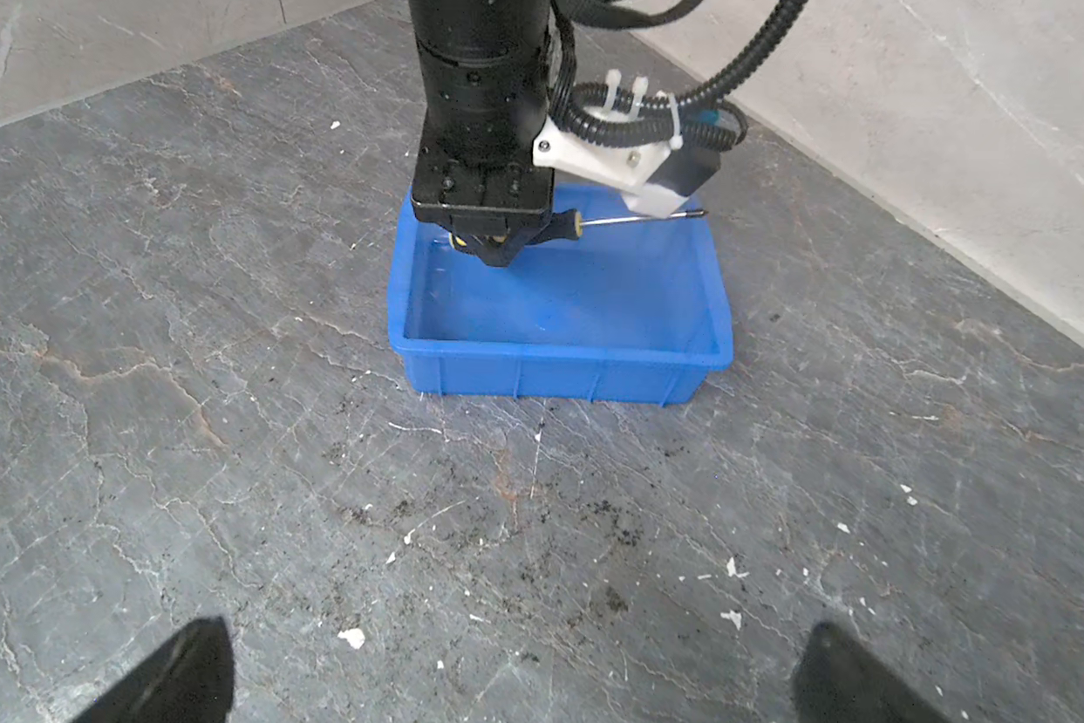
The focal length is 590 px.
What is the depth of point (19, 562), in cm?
30.0
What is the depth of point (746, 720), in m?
0.286
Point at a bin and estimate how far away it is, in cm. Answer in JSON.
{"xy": [557, 369], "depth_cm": 33.9}
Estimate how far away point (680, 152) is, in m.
0.285
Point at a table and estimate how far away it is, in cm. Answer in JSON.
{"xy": [78, 349], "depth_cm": 37.0}
